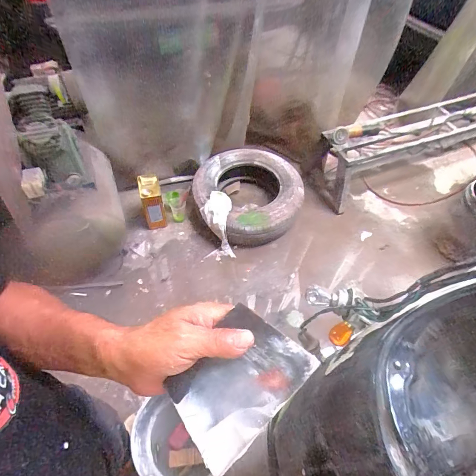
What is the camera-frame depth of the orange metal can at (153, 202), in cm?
163.9
